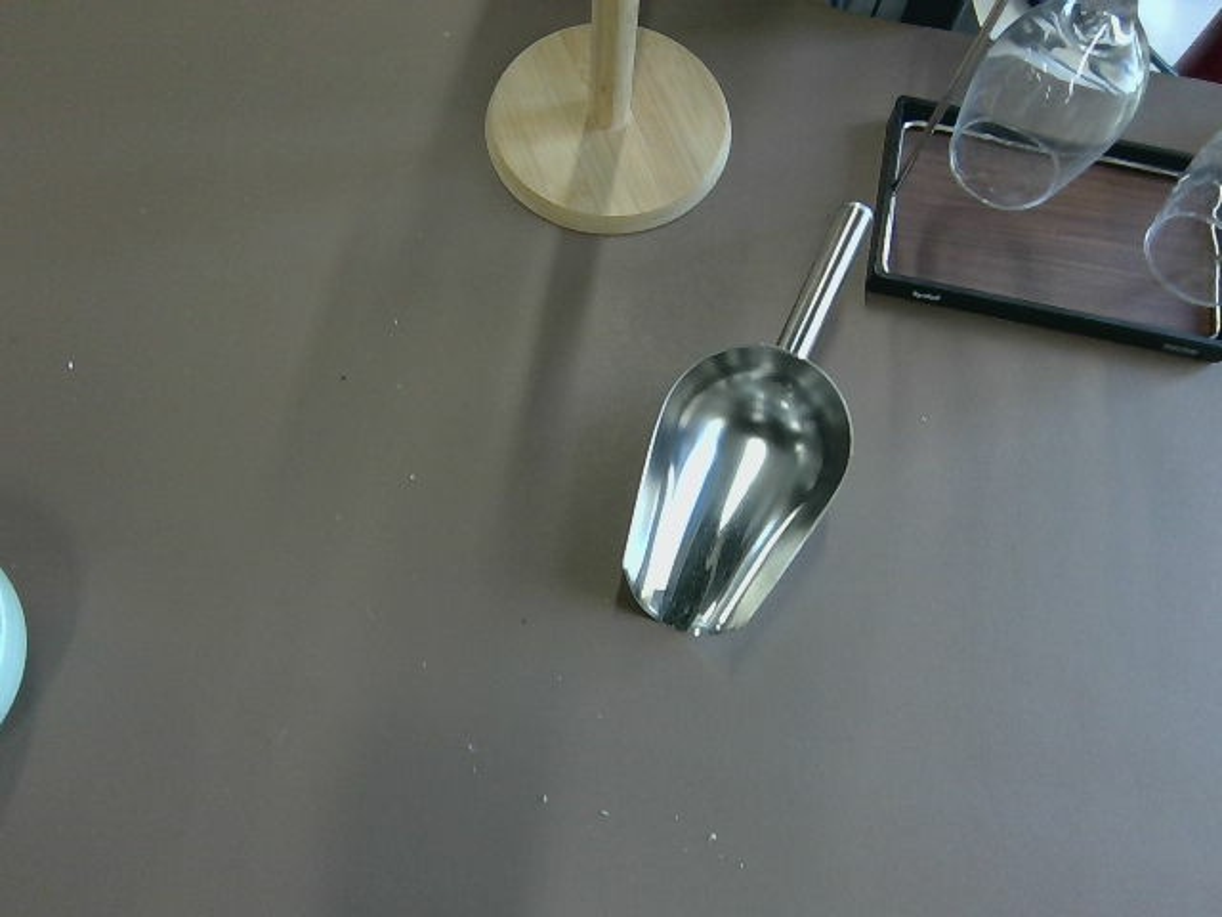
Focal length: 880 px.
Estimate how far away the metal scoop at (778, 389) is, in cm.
47.3
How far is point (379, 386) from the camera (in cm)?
48.7
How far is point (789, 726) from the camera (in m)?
0.433
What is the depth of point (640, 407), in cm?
48.7
